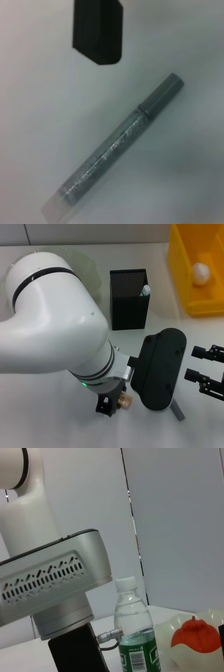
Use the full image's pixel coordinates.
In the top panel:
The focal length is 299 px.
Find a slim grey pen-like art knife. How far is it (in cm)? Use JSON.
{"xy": [117, 152], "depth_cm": 19.8}
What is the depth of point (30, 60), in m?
0.230
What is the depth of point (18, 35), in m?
0.235
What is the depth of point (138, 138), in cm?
20.4
